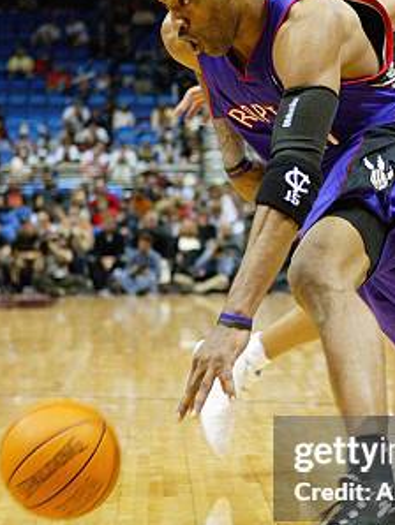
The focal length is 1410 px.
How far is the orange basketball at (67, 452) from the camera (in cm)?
326.6
